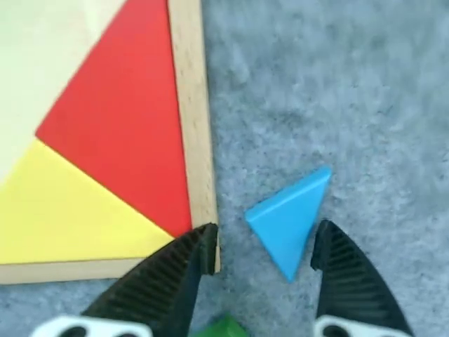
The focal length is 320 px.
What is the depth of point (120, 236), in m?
0.12
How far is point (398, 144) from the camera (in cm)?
11.1
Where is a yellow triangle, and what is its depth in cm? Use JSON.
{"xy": [59, 215], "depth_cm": 11.8}
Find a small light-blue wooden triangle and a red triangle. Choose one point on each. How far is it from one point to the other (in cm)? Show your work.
Small light-blue wooden triangle: pixel (281, 220), depth ≈ 11.7 cm
Red triangle: pixel (113, 122), depth ≈ 10.6 cm
Difference across the image ≈ 6.8 cm
Depth difference = 11.7 − 10.6 = 1.1 cm
Distance = √(difference across the image² + depth difference²) = √(6.8² + 1.1²) = 6.9 cm
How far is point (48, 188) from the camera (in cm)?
11.4
